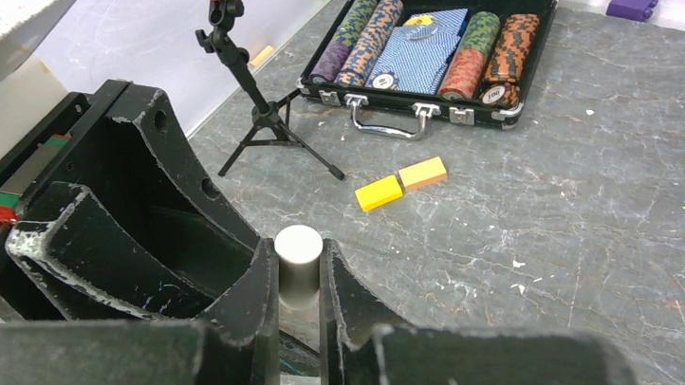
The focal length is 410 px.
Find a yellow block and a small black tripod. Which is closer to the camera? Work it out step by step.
Yellow block: at (378, 193), depth ≈ 48.1 cm
Small black tripod: at (227, 9), depth ≈ 42.3 cm
Depths: 42.3 < 48.1
Closer: small black tripod
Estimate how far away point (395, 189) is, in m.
0.476
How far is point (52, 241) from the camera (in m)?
0.097
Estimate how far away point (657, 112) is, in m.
0.429
